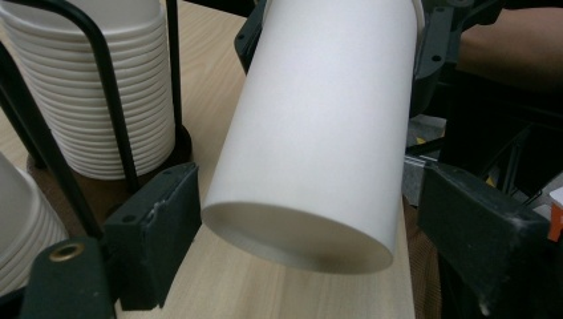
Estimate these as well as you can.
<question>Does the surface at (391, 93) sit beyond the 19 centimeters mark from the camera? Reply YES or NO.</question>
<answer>NO</answer>
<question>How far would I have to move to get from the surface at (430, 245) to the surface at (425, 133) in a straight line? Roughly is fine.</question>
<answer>145 centimeters</answer>
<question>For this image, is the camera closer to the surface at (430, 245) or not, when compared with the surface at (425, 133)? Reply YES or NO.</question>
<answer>YES</answer>
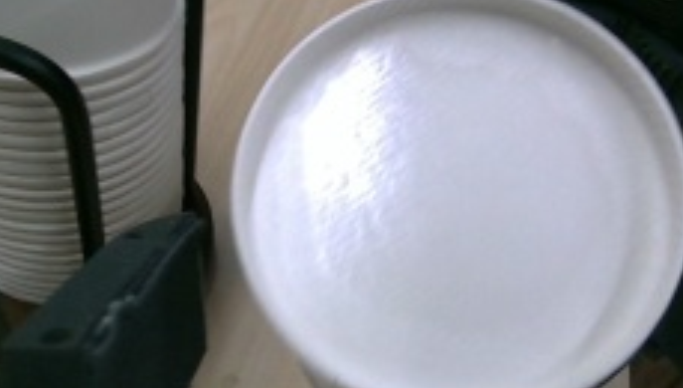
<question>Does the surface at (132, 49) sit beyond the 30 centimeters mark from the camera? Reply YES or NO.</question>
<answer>NO</answer>
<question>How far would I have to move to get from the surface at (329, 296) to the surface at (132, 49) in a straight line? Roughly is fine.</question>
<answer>11 centimeters</answer>
